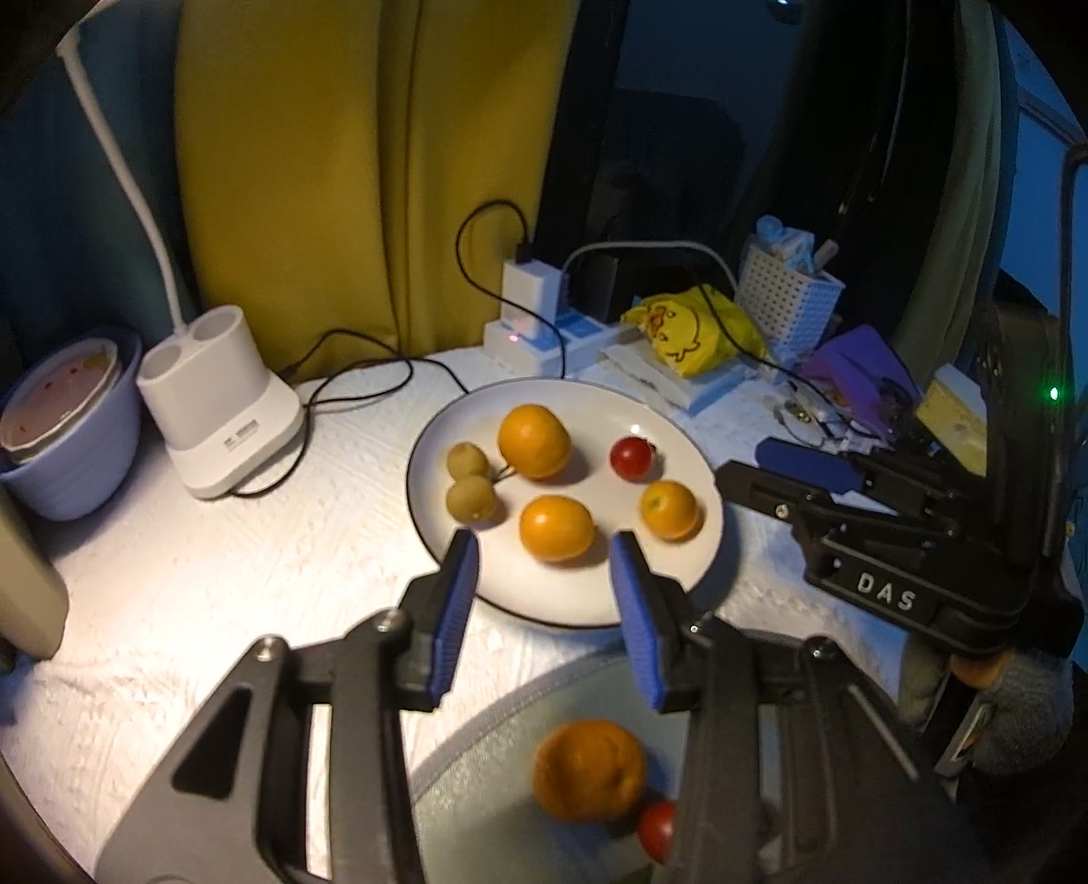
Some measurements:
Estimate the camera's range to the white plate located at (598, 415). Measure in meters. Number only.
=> 0.286
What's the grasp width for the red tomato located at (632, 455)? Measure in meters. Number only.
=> 0.026
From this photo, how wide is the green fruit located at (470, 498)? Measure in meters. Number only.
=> 0.027
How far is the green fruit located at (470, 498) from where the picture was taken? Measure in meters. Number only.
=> 0.209
